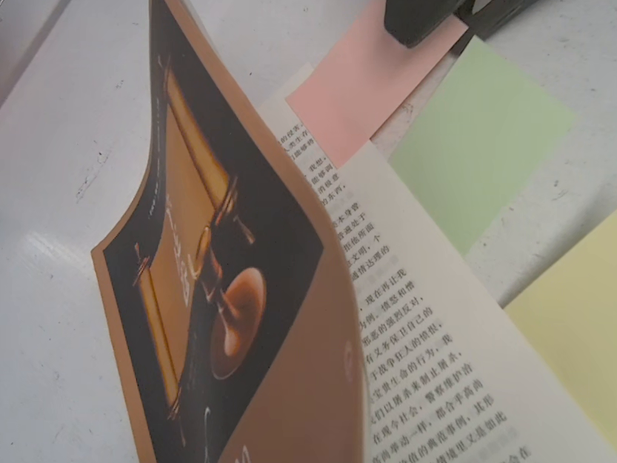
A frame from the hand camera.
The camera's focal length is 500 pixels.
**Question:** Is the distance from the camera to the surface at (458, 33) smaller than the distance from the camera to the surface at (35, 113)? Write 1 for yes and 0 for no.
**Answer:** 1

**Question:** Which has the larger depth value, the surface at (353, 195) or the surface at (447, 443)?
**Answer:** surface at (353, 195)

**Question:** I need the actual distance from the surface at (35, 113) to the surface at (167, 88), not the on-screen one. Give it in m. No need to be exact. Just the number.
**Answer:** 0.20

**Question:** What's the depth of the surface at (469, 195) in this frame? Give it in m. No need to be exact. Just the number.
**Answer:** 0.19

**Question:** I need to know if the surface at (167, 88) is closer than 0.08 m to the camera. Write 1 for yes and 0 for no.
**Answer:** 0

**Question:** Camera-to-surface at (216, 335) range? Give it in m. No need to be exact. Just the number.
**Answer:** 0.16

